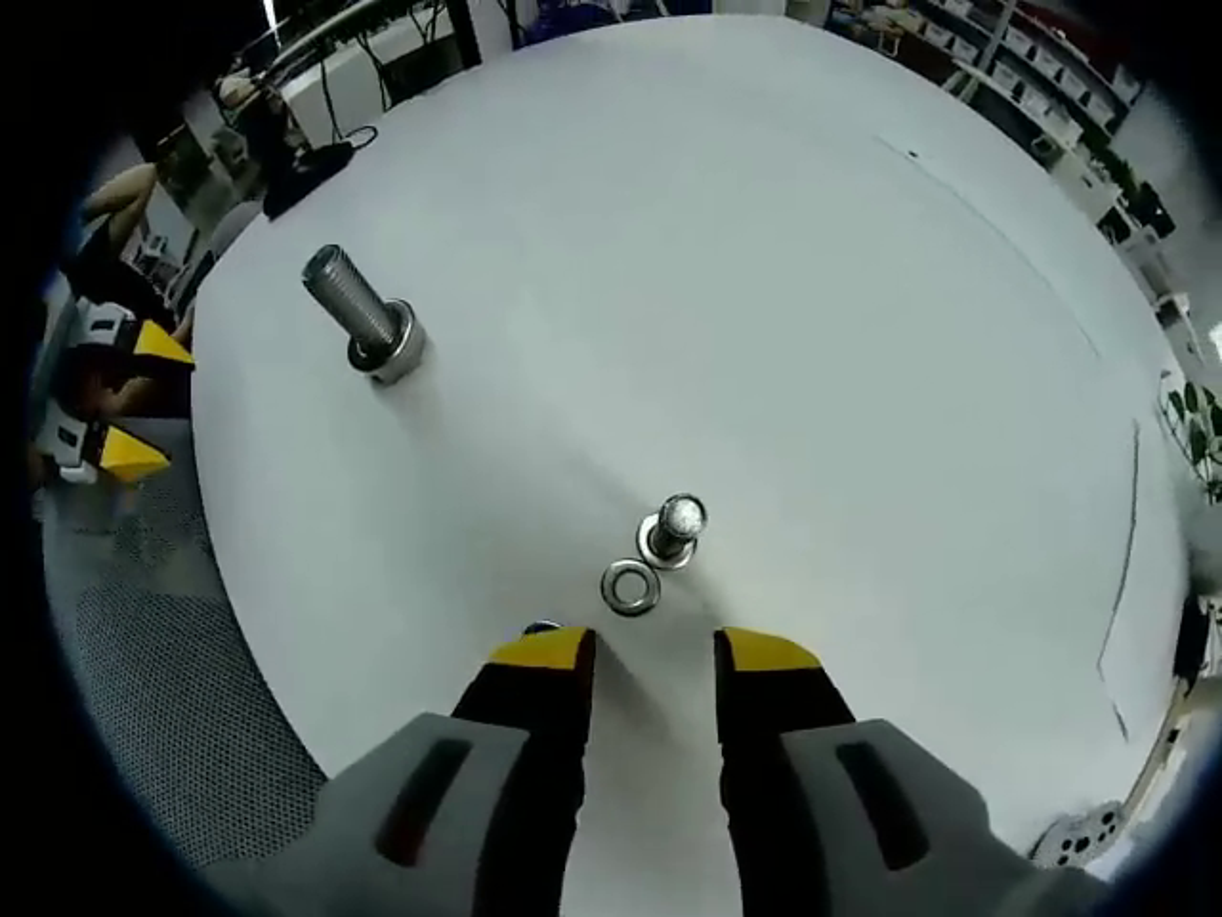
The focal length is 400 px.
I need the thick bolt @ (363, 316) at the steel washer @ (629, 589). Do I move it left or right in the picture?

right

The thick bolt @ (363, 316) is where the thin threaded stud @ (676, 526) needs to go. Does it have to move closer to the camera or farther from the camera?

farther

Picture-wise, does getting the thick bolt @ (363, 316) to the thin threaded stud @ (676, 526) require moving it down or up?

down

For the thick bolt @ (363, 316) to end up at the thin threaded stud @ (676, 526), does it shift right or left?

right

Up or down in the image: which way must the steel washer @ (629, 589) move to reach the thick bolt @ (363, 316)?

up

